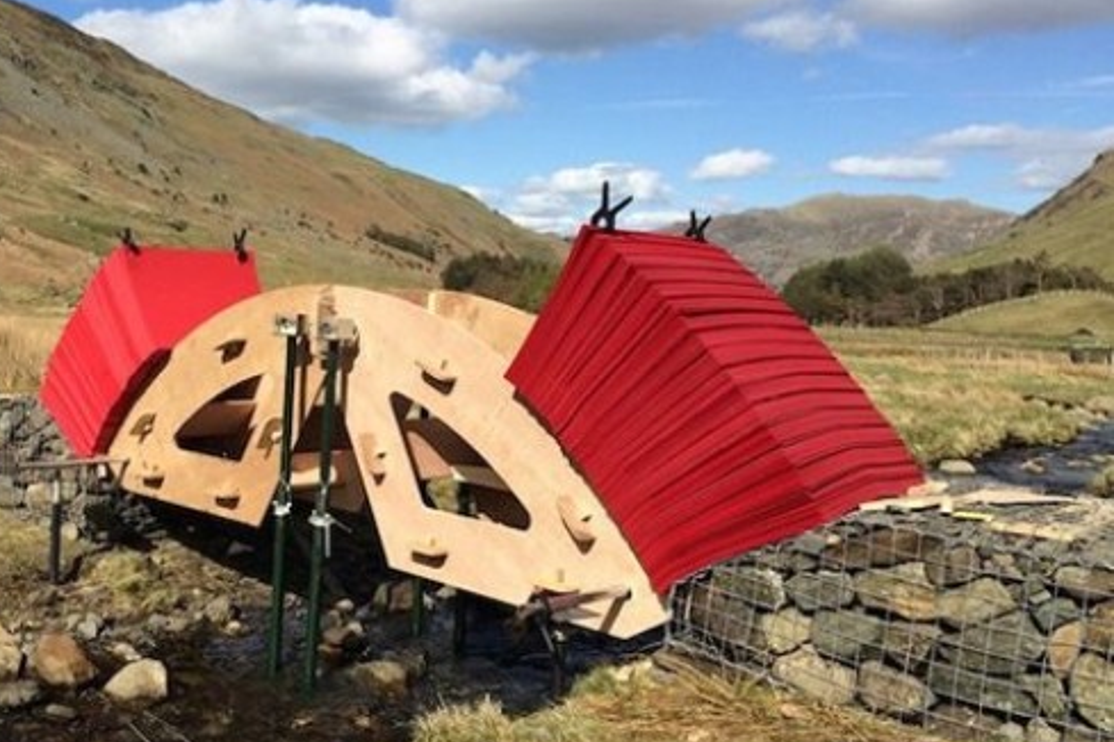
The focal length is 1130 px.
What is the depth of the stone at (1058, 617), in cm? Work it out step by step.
Edges: (1034, 623), (1075, 603)
True span ≈ 29.7 cm
Span in the image = √((1075 - 1034)² + (623 - 603)²) = 46 px
Distance = focal length × true span / span in the image = 1130 × 29.7 / 46 = 729.6 cm
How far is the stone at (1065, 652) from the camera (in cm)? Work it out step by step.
Edges: (1077, 621), (1057, 676)
True span ≈ 37.8 cm
Span in the image = √((1077 - 1057)² + (676 - 621)²) = 59 px
Distance = focal length × true span / span in the image = 1130 × 37.8 / 59 = 724.0 cm
